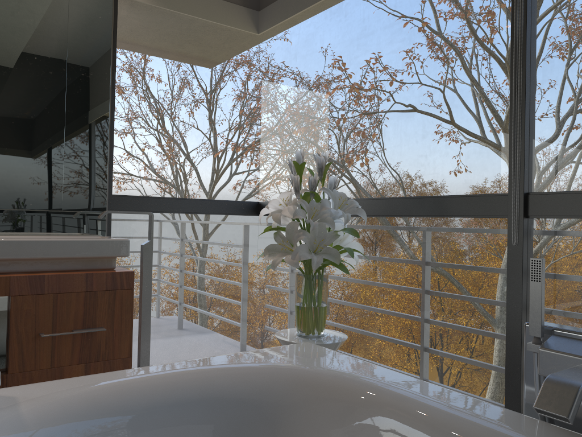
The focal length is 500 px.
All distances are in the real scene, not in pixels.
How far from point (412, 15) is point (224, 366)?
393 centimetres

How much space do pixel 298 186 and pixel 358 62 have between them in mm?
3200

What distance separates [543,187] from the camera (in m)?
13.5

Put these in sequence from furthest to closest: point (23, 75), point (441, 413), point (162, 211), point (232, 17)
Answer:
1. point (232, 17)
2. point (162, 211)
3. point (23, 75)
4. point (441, 413)

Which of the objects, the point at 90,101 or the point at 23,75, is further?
the point at 90,101

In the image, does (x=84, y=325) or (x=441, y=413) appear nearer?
(x=441, y=413)

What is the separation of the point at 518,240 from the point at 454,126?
11.2 meters

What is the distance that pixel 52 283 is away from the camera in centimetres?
215

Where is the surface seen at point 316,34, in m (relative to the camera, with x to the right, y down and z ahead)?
(0.28, -1.94, 5.48)

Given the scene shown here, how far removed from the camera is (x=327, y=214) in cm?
202

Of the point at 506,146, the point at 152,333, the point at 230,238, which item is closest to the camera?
the point at 230,238

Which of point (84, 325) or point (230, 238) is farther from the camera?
point (230, 238)

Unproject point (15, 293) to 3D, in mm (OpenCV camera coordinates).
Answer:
(-1134, 328, 2070)

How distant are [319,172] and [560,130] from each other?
45.7 ft

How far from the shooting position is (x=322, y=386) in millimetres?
1486

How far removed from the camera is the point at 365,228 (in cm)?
666

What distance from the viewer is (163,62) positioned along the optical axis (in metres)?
5.70

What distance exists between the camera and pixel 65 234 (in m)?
2.61

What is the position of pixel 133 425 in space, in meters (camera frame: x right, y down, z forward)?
(-0.41, 0.55, 1.32)

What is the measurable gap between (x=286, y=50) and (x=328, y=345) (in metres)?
4.49

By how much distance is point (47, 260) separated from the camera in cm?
224

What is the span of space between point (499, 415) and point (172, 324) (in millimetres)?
7746

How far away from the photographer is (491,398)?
519 inches
